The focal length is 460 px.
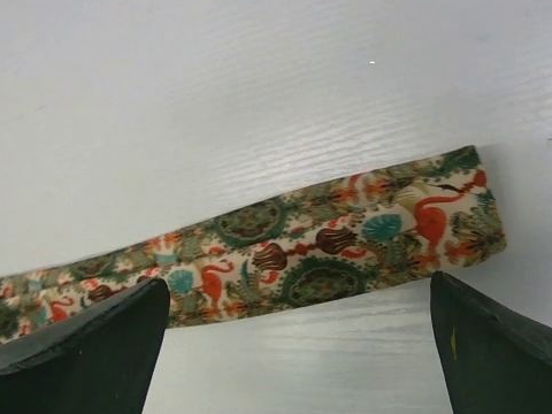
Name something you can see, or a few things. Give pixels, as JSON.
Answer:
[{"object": "tie", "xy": [405, 236]}]

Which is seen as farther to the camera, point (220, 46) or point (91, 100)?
point (91, 100)

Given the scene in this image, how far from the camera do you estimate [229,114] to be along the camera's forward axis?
0.213 m

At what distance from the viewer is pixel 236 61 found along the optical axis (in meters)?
0.208

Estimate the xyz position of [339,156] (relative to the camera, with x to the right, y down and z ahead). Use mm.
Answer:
(27, -21, 188)

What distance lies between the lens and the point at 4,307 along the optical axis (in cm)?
29.2

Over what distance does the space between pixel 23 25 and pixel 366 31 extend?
8.10 inches

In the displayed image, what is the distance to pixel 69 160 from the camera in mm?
268

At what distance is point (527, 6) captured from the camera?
15.0 cm

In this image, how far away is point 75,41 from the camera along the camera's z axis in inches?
10.07

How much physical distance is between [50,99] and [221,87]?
0.118 metres

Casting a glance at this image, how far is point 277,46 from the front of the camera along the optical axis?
7.78 inches

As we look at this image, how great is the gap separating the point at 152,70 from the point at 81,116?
56 mm

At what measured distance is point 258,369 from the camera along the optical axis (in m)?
0.218

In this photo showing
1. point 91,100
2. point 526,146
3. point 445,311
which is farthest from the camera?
point 91,100

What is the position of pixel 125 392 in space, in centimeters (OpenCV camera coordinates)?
(-3.8, 4.8, 11.7)

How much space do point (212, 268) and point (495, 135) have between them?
13.2cm
